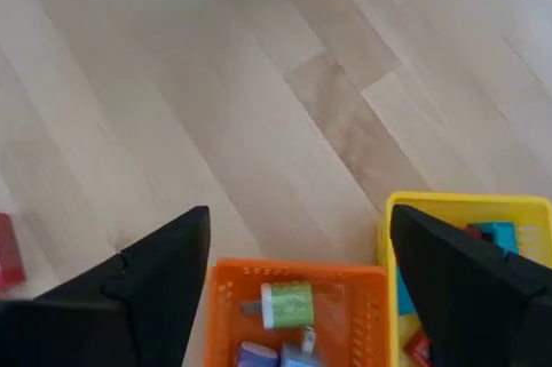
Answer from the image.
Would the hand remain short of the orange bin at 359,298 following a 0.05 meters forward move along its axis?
Yep.
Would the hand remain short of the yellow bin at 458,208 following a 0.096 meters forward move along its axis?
Yep.
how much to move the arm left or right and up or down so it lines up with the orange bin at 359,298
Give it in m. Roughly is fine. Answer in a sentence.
Jog 0.05 meters right and 0.13 meters down.
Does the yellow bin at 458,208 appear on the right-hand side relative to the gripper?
Yep.
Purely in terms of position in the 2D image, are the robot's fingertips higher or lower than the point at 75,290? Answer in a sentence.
The robot's fingertips are higher in the 2D image.
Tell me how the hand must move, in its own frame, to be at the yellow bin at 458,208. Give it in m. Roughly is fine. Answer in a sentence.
Shift 0.12 meters right, 0.06 meters down and 0.13 meters forward.
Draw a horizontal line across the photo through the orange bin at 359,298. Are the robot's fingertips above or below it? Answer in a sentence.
The robot's fingertips appear above the orange bin at 359,298 in the photo.
